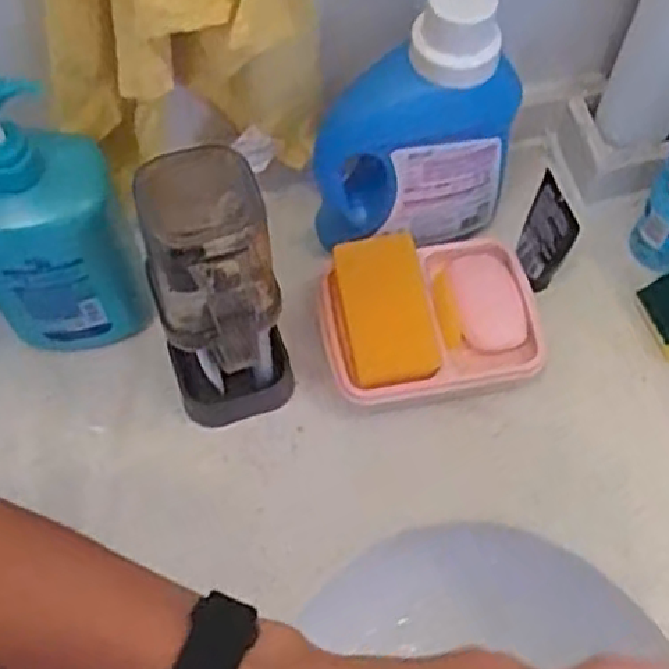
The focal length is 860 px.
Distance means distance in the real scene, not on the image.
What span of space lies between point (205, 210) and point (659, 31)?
1.154 feet

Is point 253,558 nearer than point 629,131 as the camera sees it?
Yes

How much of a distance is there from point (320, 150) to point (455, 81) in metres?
0.106

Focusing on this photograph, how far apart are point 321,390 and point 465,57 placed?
25.0cm

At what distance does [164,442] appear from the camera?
2.031 ft

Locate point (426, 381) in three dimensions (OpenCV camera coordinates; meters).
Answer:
(0.065, 0.034, 0.608)

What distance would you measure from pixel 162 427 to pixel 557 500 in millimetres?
289

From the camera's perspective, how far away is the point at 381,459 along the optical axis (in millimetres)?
610

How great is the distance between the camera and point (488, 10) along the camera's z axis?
0.495 m

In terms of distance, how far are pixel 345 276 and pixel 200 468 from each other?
170 millimetres

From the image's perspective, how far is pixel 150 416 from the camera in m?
0.631

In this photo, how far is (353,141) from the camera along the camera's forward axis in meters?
0.583

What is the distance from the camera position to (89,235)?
53.7cm

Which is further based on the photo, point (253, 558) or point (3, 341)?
point (3, 341)

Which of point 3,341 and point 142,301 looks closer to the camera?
point 142,301

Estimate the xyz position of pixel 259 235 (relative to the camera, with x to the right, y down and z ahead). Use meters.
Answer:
(-0.042, -0.056, 0.490)

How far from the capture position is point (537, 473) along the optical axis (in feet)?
2.001

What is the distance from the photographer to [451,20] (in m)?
0.494

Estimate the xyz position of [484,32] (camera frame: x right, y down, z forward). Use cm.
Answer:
(8.9, -17.8, 51.1)

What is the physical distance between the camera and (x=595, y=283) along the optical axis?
67.2 cm

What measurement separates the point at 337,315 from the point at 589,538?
0.236m
